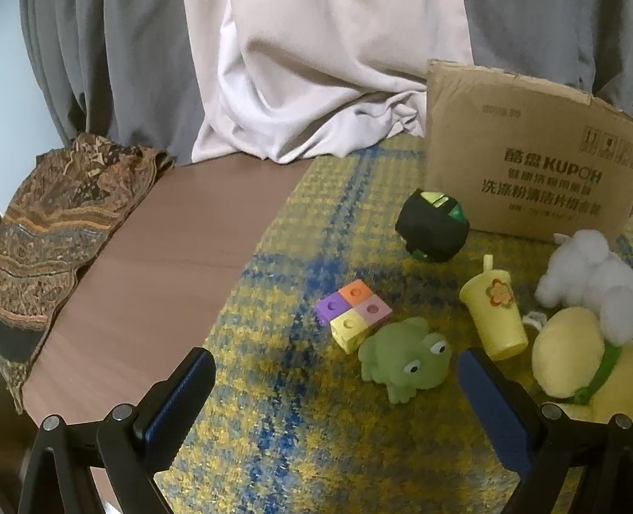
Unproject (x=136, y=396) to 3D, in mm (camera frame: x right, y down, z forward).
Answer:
(-152, 113, 195)

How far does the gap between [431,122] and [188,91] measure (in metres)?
0.560

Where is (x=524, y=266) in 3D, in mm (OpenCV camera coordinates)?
(193, 7, 229)

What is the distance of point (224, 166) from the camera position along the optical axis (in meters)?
0.501

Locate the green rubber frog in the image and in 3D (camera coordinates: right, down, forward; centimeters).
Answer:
[405,359], at (4.7, 5.4, 14.7)

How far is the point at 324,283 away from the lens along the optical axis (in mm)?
253

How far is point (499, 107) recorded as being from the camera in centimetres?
18.1

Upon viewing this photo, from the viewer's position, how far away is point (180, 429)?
0.075m

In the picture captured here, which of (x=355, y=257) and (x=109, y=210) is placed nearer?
(x=355, y=257)

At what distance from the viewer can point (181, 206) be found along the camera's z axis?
1.373 ft

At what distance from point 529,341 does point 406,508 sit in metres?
0.147

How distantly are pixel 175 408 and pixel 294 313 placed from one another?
16.1cm

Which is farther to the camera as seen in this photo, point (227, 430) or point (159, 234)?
point (159, 234)

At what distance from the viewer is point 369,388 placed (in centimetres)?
17.8

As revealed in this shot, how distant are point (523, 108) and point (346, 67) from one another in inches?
11.79

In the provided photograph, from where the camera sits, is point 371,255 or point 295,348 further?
point 371,255

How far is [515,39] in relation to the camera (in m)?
0.297

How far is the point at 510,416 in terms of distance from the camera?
0.201 ft
